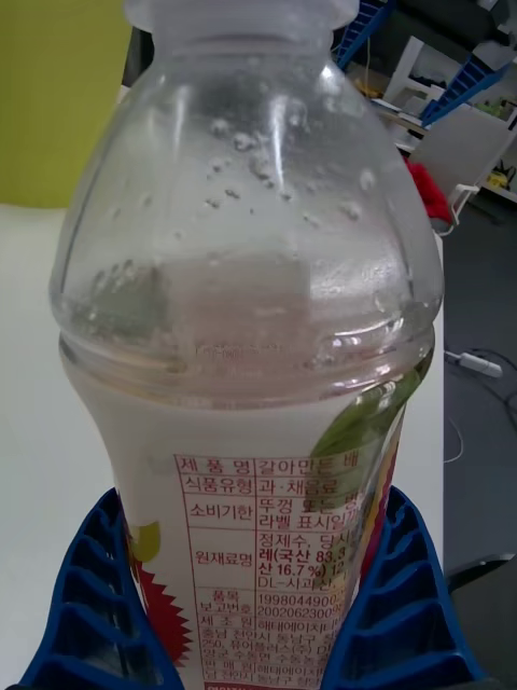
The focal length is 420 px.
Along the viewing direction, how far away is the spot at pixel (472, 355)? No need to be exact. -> 214cm
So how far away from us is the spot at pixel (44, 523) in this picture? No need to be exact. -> 21cm
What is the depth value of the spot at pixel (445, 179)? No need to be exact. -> 238cm
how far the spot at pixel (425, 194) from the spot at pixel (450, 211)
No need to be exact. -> 18cm
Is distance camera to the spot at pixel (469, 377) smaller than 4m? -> yes
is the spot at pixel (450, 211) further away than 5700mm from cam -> no
